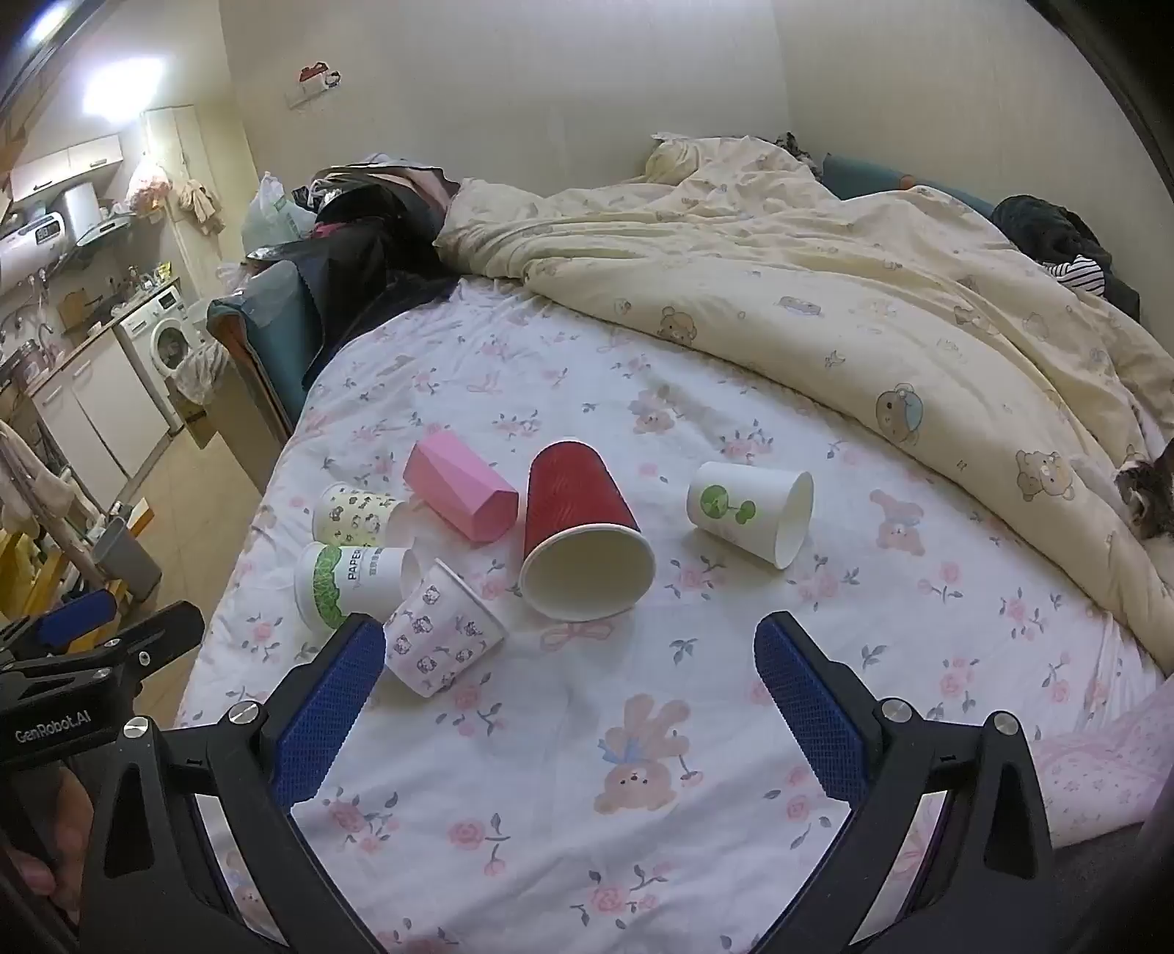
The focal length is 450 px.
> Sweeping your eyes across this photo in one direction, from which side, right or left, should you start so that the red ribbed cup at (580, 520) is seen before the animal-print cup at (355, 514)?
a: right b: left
a
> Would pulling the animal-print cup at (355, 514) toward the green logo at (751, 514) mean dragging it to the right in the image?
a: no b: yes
b
